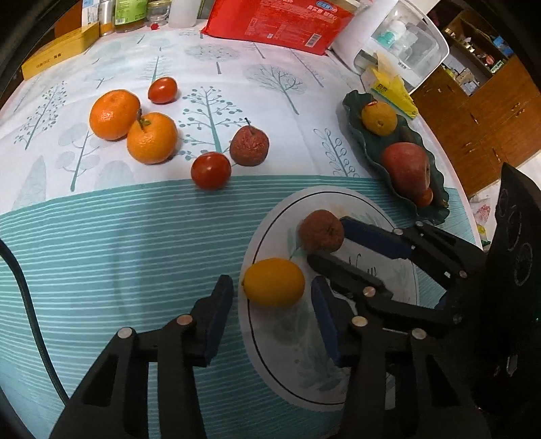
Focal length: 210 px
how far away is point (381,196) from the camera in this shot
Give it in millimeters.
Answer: About 218 millimeters.
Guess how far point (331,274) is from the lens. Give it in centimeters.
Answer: Around 12.7 centimeters.
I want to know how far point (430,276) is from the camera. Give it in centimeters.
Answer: It's 11.9 centimeters away.
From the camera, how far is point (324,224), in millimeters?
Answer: Point (324,224) sits about 138 millimeters away.
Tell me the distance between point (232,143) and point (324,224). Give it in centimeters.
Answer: It comes to 9.2 centimeters.
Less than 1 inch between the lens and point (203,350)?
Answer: No
